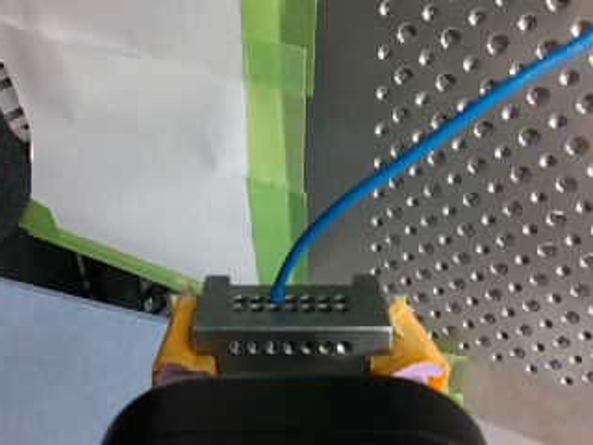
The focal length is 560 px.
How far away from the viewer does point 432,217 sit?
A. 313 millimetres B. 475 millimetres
A
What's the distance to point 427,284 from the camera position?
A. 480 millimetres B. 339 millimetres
B
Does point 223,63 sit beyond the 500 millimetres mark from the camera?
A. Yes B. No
B
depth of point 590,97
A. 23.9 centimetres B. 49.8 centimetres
A
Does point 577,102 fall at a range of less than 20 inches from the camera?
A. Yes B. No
A
